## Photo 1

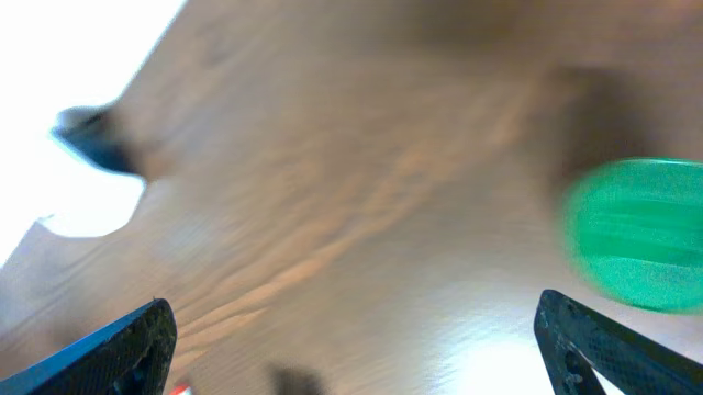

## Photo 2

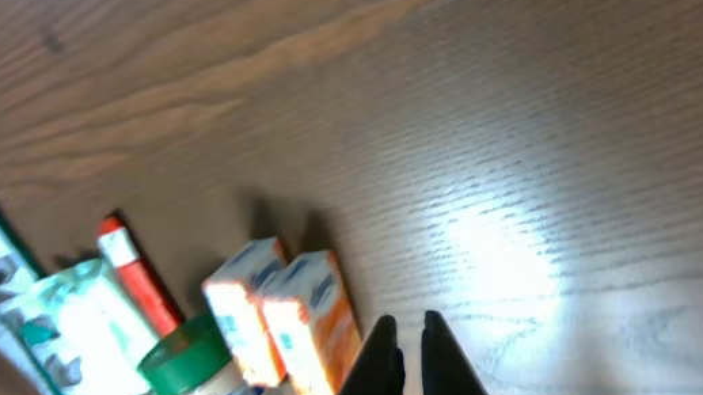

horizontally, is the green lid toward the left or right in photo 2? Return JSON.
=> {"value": "left"}
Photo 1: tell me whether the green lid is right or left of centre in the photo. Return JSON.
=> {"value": "right"}
